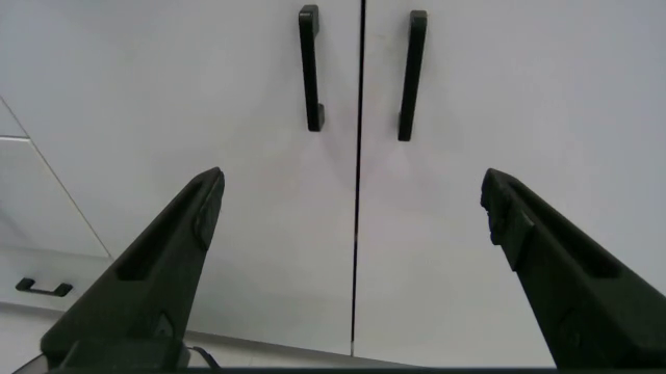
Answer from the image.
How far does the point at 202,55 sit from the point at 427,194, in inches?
About 10.0 in apart.
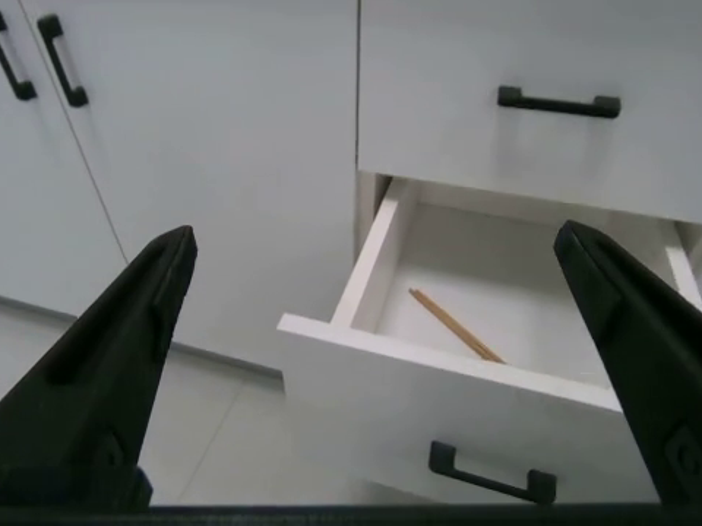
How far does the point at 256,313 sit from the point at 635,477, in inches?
About 21.0 in apart.
